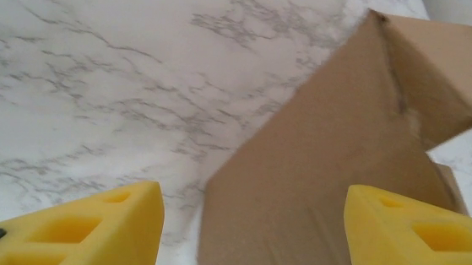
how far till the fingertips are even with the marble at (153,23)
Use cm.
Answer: 17.0
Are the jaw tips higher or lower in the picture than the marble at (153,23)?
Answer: lower
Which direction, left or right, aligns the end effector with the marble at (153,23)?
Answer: left
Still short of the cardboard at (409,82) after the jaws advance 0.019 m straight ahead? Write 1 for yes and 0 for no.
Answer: 1
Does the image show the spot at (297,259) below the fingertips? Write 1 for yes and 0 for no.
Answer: 1
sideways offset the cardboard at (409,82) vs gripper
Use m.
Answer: 0.056 to the right
